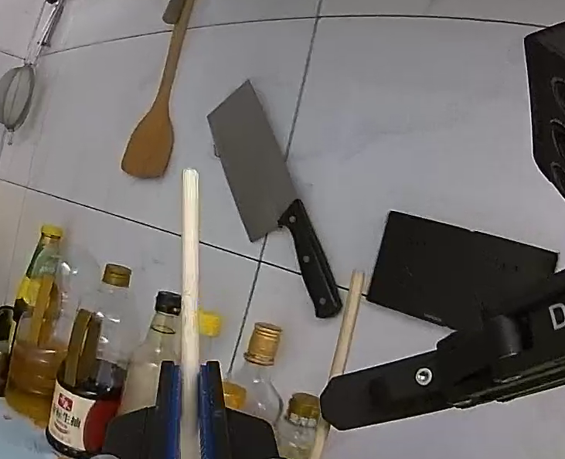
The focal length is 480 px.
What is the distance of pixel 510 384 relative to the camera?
11.1 centimetres

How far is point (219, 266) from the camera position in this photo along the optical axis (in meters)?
0.565

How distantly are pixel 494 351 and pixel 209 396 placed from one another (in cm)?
7.0

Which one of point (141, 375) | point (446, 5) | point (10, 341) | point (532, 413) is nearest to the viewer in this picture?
point (532, 413)

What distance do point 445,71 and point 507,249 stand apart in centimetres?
18.4

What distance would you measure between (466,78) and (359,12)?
0.152 metres

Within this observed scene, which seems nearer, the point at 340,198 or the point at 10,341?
the point at 340,198

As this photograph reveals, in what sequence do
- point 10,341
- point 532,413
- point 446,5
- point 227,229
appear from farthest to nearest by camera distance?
point 10,341, point 227,229, point 446,5, point 532,413

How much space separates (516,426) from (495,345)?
1.092 ft

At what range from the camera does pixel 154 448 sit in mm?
80

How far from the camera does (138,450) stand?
0.081m

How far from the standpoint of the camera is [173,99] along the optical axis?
0.655 m

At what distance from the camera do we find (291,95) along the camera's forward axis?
54.4cm

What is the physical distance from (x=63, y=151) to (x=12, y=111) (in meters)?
0.189

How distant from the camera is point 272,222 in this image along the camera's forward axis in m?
0.522

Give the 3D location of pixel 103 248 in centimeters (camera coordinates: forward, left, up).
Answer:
(69.5, 27.3, -2.8)

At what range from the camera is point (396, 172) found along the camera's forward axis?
46.3 cm

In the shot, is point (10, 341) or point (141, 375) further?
point (10, 341)

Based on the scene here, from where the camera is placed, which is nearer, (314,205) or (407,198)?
(407,198)

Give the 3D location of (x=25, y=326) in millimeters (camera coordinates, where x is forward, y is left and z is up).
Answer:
(594, 358, -136)

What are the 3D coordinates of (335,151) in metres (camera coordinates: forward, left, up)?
(0.502, -0.058, 0.082)

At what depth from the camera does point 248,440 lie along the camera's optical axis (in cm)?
9.0

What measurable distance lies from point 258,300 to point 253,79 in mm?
269
